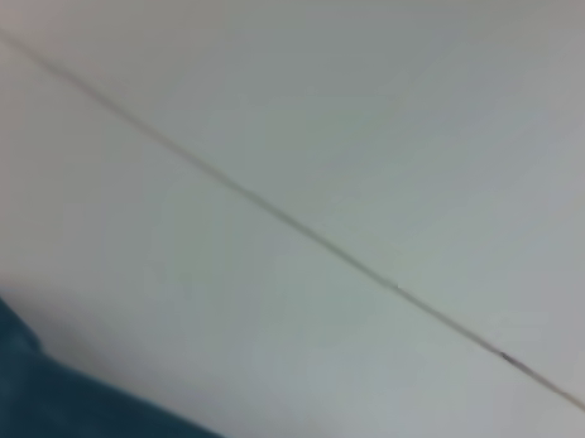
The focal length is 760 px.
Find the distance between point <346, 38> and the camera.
About 52cm.
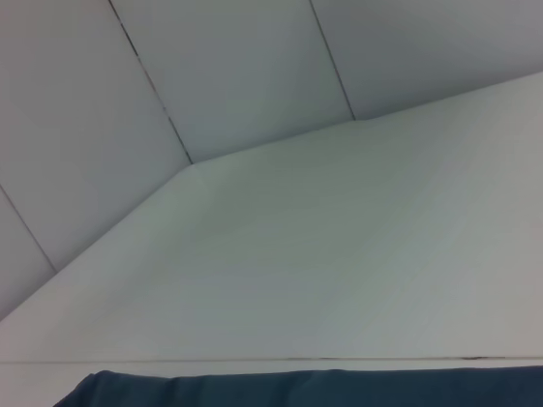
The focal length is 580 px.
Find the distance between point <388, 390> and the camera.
About 39cm.
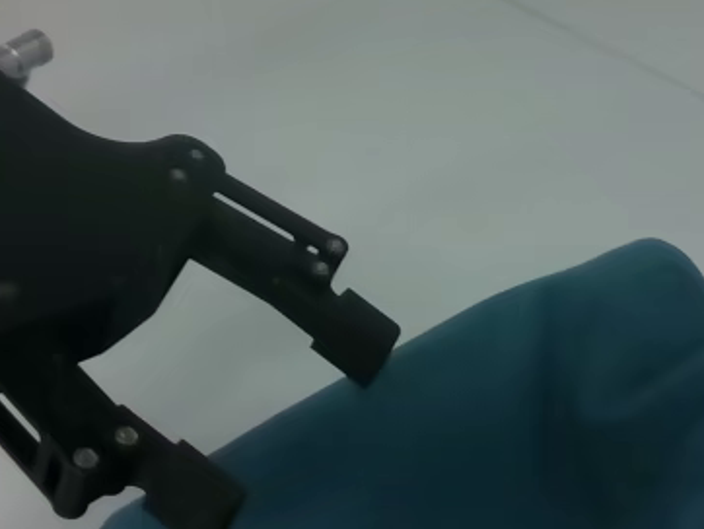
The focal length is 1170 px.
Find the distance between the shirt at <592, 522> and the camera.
About 36cm.
